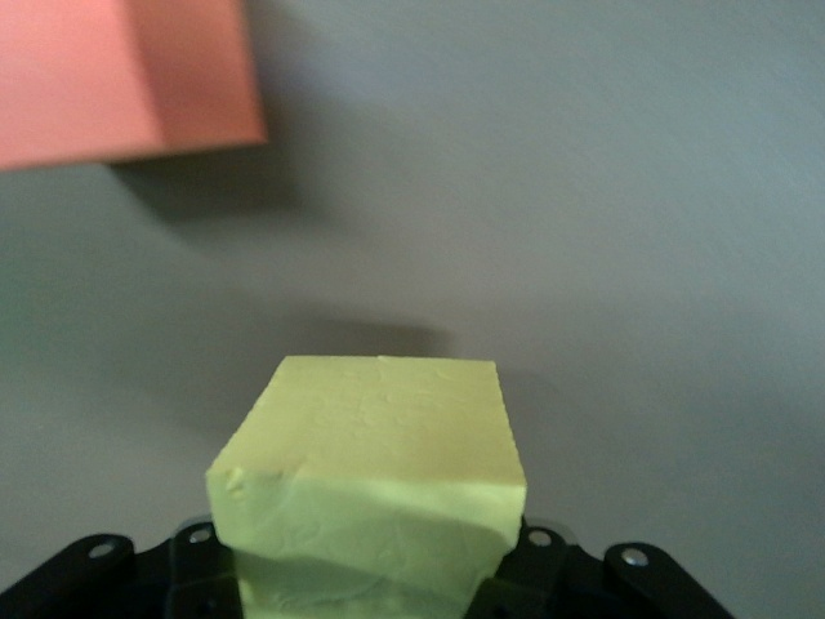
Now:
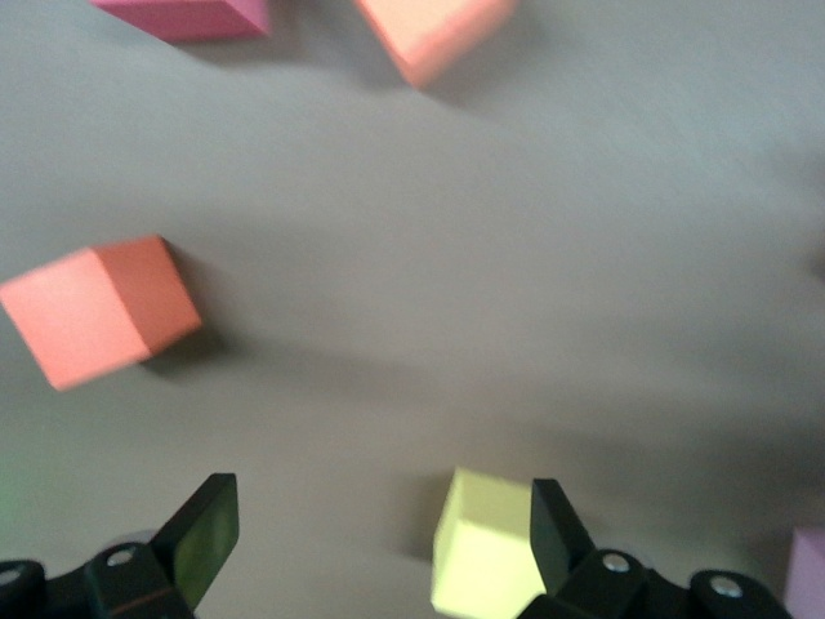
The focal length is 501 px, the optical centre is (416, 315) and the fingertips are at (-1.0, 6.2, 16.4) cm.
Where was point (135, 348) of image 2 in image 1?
[137, 134]
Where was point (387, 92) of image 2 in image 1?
out of view
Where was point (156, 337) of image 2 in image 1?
[182, 130]
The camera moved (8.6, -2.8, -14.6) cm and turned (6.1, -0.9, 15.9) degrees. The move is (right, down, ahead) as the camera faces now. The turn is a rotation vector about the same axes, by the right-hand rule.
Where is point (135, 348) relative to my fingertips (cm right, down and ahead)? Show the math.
Same point in image 1: (137, 134)
Lens distortion: small
Corrected for the turn = (137, 134) rotated by (-6.1, 0.9, -15.9) degrees = (123, 271)
Disparity in y = 271 - 348 = -77 px
Pixels from centre = 271 - 315 = -44 px
Depth = (focal length * move down - pixels from centre * move ahead) / disparity = (501 * (-2.8) - (-44) * (-14.6)) / (-77) = (-1402.8 - 642.4) / (-77) = -2045.2 / (-77) = 26.6 cm
Right of the camera = (x - centre x) * depth / focal length = (135 - 416) * 26.6 / 501 = -14.9 cm
Down from the camera = (y - centre y) * depth / focal length = (348 - 315) * 26.6 / 501 = 1.8 cm
From the fingertips = (right, down, depth) - fingertips = (-14.9, 1.8, 26.6) - (-1.0, 6.2, 16.4) = (-13.9, -4.4, 10.2) cm
Between the fingers? no
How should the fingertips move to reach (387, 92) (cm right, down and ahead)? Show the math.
Same point in image 1: out of view, so can't triangulate
Depth by eye ~ 27.1 cm
Right of the camera = (x - centre x) * depth / focal length = (387 - 416) * 27.1 / 501 = -1.6 cm
Down from the camera = (y - centre y) * depth / focal length = (92 - 315) * 27.1 / 501 = -12.1 cm
From the fingertips = (right, down, depth) - fingertips = (-1.6, -12.1, 27.1) - (-1.0, 6.2, 16.4) = (-0.6, -18.3, 10.7) cm
Between the fingers? no
